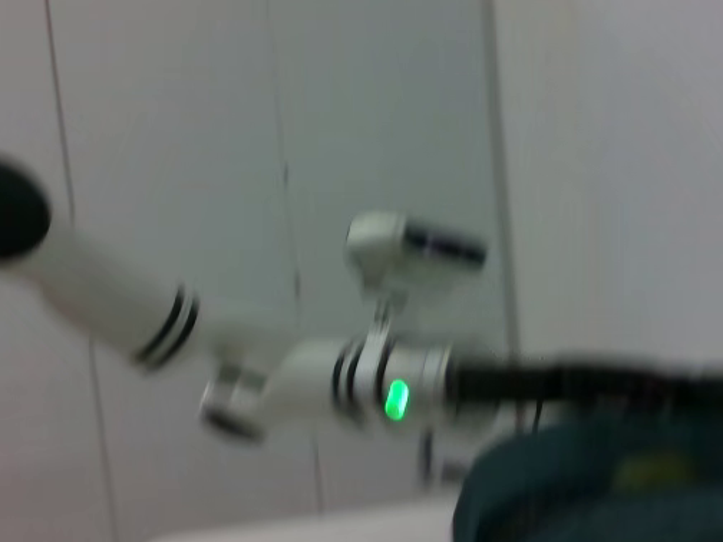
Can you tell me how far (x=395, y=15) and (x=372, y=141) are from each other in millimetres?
179

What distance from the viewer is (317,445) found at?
4.700ft

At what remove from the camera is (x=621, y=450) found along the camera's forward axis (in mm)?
358

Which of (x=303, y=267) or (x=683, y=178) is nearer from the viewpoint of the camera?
(x=683, y=178)

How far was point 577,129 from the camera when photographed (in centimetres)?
98.2

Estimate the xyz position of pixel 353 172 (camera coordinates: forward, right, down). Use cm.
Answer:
(127.2, -1.2, -14.4)

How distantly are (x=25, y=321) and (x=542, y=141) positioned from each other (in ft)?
2.80

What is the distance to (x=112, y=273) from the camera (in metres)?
0.51

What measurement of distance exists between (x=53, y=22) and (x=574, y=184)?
75.6 cm

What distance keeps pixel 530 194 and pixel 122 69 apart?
0.60 metres

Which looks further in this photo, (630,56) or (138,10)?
(138,10)

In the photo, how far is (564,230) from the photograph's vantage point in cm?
105.8

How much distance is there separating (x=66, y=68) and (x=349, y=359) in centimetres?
89.8

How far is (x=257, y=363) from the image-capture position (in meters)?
0.56

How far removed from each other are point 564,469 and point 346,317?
97.7cm

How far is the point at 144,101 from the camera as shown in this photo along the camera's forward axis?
4.129ft

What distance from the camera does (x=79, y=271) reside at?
496 millimetres

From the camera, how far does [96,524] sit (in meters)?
1.45

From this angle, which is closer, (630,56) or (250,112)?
(630,56)

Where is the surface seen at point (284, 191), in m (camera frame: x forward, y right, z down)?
(1.287, -0.114, -0.118)

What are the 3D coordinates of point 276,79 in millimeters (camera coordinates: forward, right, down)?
(1259, -123, -277)
